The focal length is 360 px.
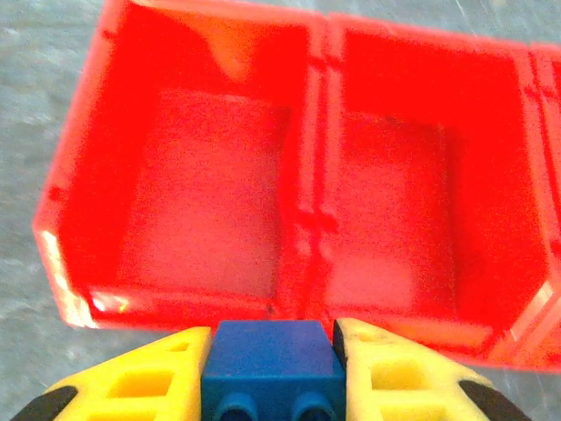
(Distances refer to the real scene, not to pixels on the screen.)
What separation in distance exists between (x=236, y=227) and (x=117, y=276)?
0.079 m

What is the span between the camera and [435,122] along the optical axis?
0.894 feet

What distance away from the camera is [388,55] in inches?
8.43

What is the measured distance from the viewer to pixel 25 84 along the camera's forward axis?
0.840 feet

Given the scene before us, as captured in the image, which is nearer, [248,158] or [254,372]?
[254,372]

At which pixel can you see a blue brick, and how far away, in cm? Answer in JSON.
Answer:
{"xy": [273, 359], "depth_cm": 7.3}

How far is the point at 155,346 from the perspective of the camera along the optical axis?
0.077 m

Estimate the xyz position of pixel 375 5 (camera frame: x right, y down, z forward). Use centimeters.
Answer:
(8.4, -18.2, 31.5)

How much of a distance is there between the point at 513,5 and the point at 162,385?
42.0 centimetres

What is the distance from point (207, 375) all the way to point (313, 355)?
23mm

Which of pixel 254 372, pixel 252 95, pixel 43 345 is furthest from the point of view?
pixel 252 95

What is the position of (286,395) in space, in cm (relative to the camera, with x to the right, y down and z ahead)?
(0.1, 3.5, 6.8)

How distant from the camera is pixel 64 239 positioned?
158mm

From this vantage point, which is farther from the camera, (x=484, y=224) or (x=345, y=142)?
(x=345, y=142)

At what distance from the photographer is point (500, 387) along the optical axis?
8.89 inches

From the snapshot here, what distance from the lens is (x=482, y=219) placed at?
0.722 feet

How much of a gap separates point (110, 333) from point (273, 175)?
14.3 centimetres

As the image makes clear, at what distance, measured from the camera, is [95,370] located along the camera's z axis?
67mm
